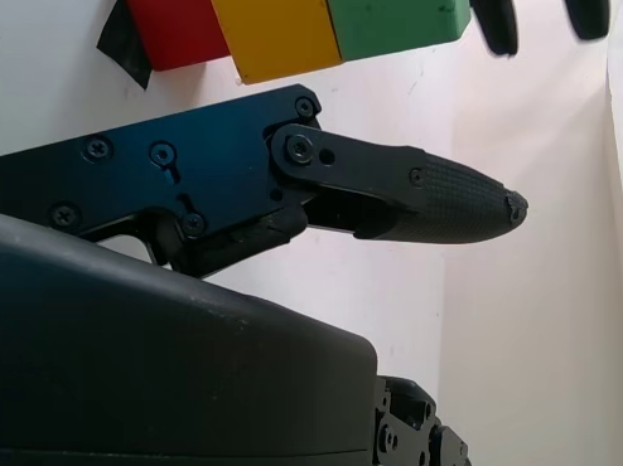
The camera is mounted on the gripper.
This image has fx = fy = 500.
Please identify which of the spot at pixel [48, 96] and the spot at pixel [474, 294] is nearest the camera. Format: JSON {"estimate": "spot at pixel [48, 96]"}
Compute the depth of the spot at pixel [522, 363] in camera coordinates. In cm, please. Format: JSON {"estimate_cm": 62.9}
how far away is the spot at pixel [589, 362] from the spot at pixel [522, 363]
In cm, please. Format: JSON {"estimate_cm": 7.8}
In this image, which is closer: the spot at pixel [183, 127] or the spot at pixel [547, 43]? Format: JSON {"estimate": "spot at pixel [183, 127]"}
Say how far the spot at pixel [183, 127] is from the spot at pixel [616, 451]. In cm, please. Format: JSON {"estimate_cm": 64.9}
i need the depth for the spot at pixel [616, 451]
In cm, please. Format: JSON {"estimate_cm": 54.9}
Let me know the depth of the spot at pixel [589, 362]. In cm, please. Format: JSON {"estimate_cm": 59.4}
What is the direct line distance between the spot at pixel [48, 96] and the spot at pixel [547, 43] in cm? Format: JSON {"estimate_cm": 81.1}
